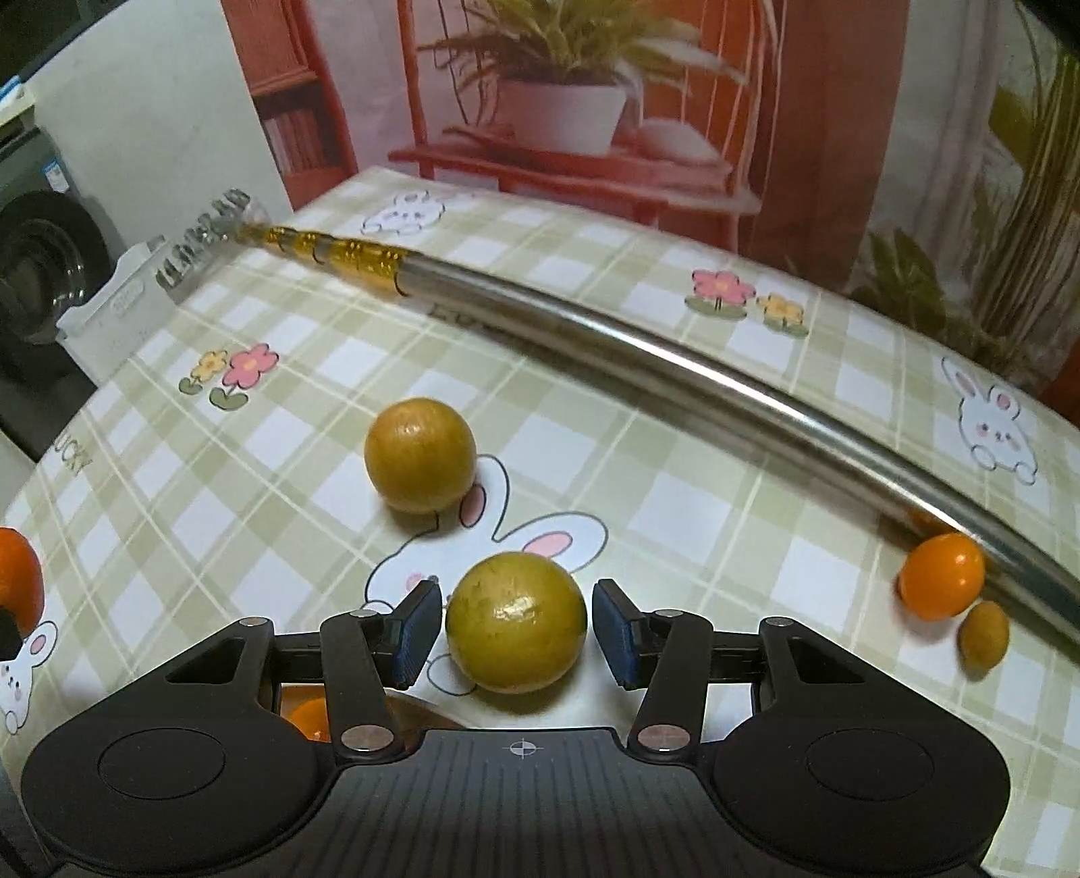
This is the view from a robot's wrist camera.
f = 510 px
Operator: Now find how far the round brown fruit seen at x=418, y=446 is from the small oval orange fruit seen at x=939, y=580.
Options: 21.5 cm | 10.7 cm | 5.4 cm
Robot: 21.5 cm
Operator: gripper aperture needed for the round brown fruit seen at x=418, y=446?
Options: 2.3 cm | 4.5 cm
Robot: 4.5 cm
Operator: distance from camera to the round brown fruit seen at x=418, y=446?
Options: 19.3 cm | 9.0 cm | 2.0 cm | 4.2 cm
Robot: 19.3 cm
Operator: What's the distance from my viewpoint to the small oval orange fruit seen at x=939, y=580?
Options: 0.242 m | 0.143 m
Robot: 0.143 m
